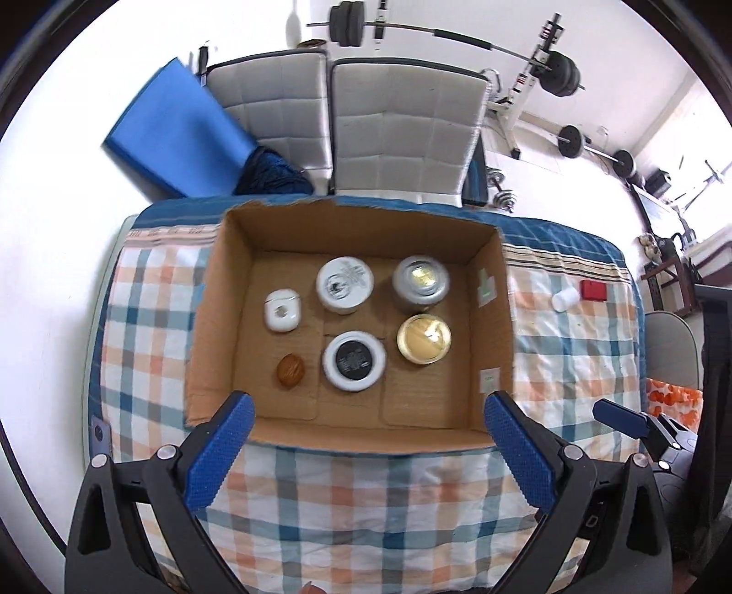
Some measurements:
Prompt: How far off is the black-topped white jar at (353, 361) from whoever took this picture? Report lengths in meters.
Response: 0.334 meters

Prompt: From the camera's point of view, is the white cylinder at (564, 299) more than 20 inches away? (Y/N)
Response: N

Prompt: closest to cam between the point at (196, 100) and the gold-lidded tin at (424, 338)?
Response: the gold-lidded tin at (424, 338)

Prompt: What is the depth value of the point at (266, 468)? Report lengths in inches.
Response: 12.3 inches

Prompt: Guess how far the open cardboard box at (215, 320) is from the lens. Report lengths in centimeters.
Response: 29.2 centimeters

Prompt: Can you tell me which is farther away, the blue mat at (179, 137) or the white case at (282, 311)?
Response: the blue mat

